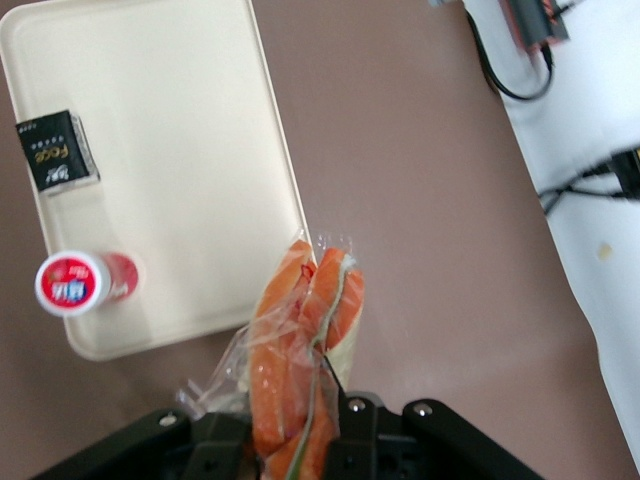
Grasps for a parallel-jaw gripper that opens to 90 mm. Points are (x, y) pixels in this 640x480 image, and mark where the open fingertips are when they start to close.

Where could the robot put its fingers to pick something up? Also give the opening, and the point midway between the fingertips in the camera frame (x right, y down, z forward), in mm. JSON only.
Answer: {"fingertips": [[83, 240], [92, 322]], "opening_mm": 77, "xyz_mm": [-220, 38, 356]}

